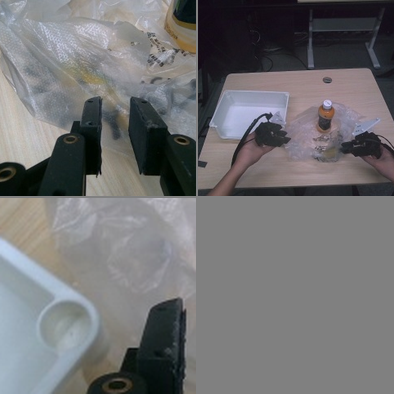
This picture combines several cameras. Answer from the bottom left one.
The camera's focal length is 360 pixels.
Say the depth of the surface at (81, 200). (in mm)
144 millimetres
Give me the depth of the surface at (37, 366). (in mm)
201 millimetres
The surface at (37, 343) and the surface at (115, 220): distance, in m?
0.097 metres
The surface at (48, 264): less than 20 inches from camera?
yes
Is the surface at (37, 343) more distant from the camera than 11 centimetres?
yes
